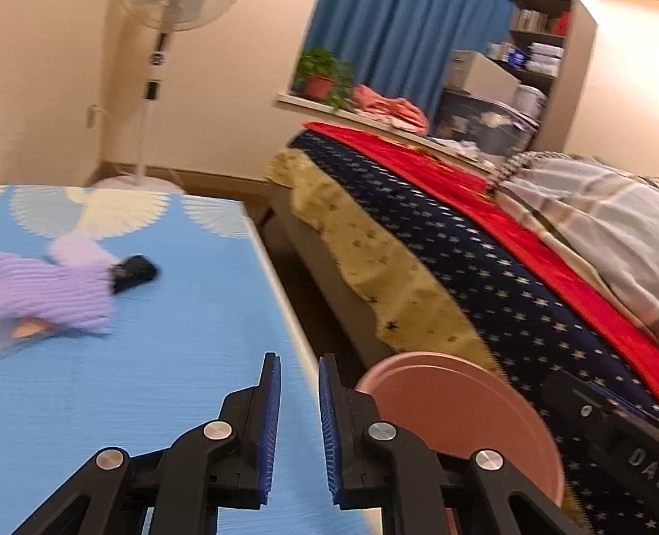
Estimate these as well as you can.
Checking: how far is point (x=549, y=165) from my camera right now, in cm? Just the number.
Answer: 71.0
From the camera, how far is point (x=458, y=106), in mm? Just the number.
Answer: 2247
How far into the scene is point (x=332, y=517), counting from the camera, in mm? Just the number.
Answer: 186
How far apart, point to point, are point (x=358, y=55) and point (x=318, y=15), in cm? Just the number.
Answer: 38.8
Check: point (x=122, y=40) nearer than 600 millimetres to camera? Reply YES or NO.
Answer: NO
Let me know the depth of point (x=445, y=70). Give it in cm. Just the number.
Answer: 222.8
